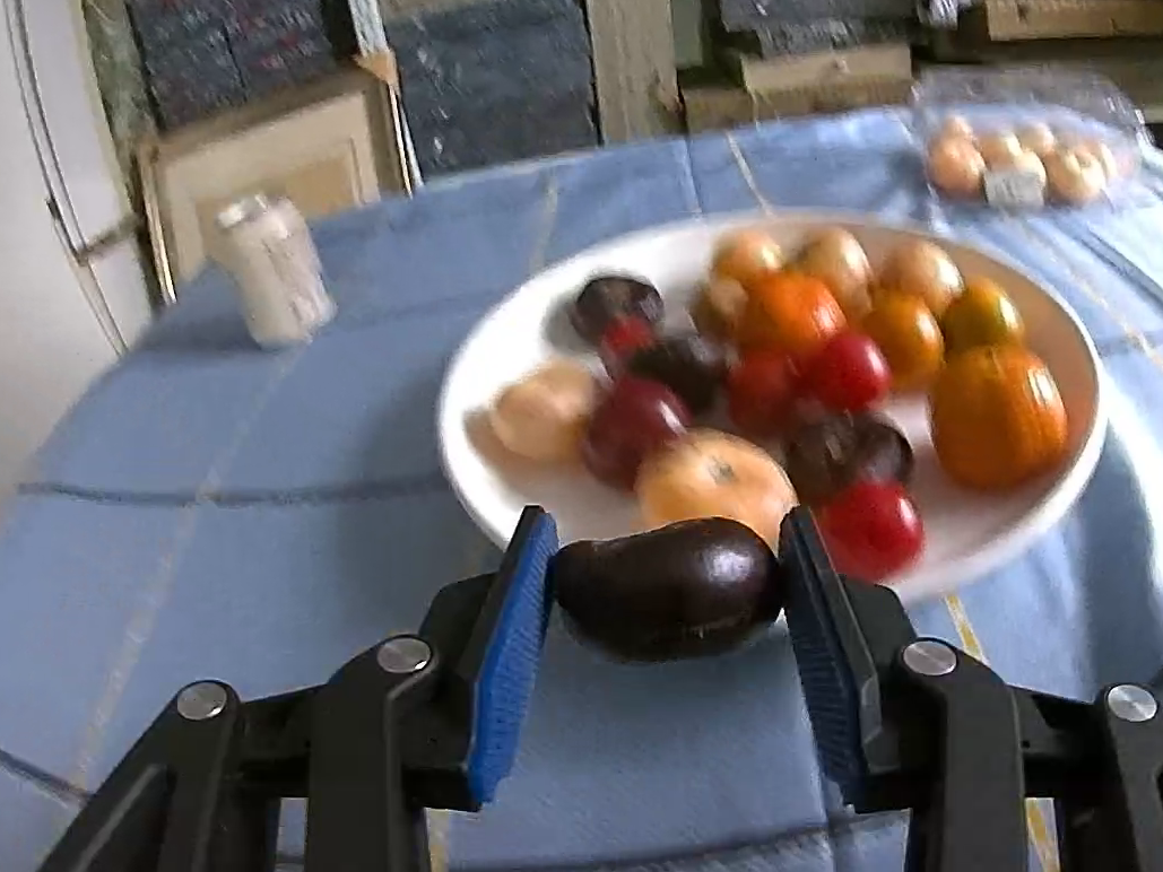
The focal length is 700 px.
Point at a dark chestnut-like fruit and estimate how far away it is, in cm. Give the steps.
Location: (612, 296)
Edges: (569, 321), (657, 288)
Size in pixels = √((657 - 569)² + (321 - 288)²) = 94 px
Real size ≈ 4.6 cm
Depth = focal length · real size / size in pixels = 700 · 4.6 / 94 = 34.3 cm
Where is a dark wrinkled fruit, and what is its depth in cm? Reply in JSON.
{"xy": [694, 586], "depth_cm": 10.8}
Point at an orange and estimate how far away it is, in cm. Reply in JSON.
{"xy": [995, 402], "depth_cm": 20.5}
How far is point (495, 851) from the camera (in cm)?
14.8
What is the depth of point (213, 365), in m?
0.400
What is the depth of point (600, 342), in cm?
32.7
